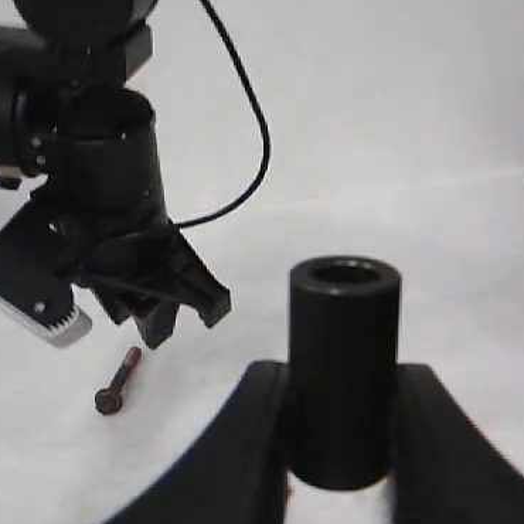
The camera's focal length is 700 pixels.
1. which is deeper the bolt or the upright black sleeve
bolt
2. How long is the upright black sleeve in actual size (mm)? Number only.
36
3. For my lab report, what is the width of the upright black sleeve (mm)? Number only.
17
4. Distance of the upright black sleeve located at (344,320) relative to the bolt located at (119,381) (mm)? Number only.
460
